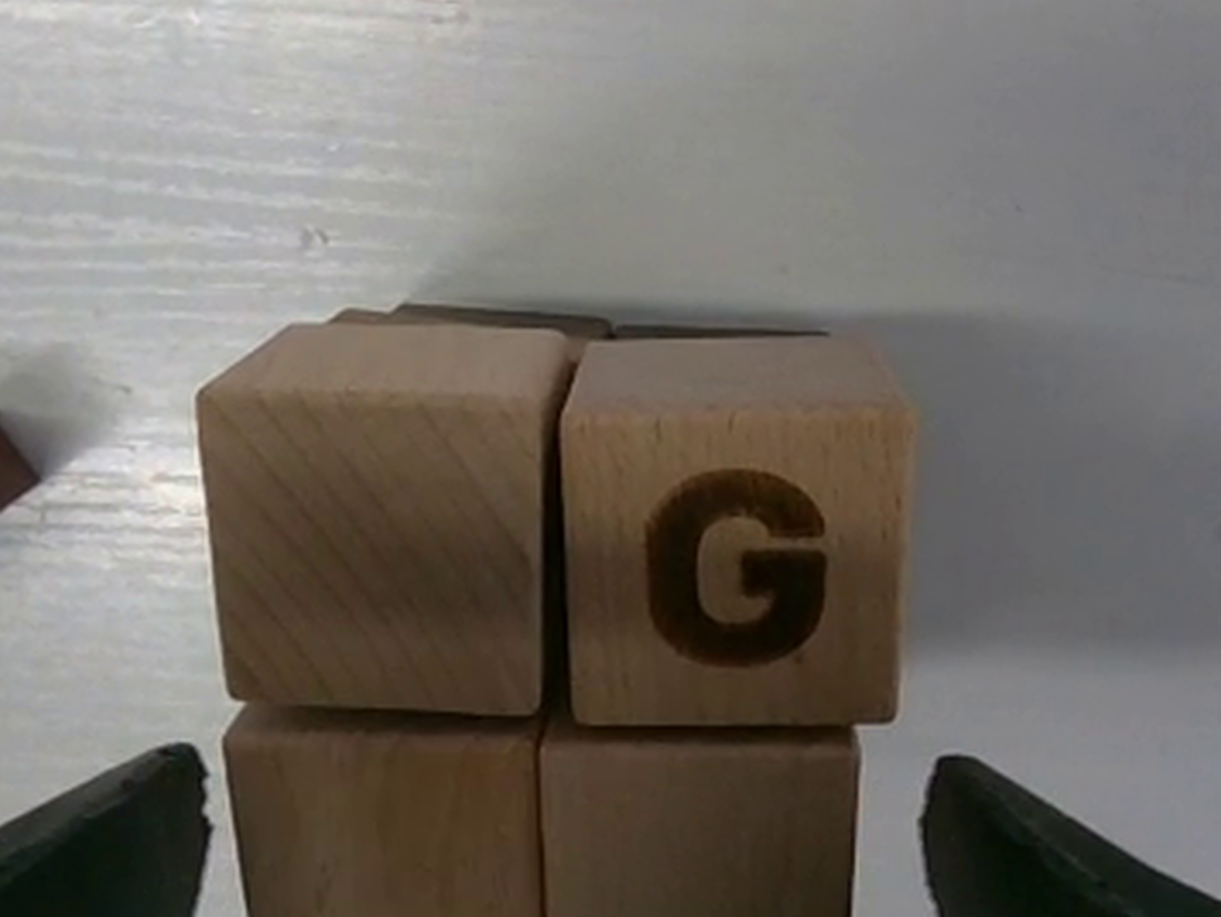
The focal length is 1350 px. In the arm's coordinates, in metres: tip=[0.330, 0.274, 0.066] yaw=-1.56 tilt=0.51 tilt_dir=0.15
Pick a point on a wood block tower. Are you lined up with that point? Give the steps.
Wood block tower: pixel (548, 662)
Going straight down, the gripper lands at: (560, 786)
Error right in the picture ≈ 0.001 m
Error up in the picture ≈ 0.020 m
Picture right, in the arm's axes = (cos(yaw), sin(yaw)) = (cos(-1.56), sin(-1.56)) = (0.011, -1.000)
Picture up, in the arm's axes = (-sin(yaw), cos(yaw)) = (1.000, 0.011)
Move = error right · picture right + error up · picture up = 0.001 · (0.011, -1.000) + 0.020 · (1.000, 0.011) = (0.020, -0.001) m
Goal = tip + move = (0.330, 0.274) + (0.020, -0.001) = (0.350, 0.273) m
Distance to move = √(0.020² + (-0.001)²) = 0.02002 m
Lined up (within 0.02 m)? 0.02002 ≥ 0.02, so no
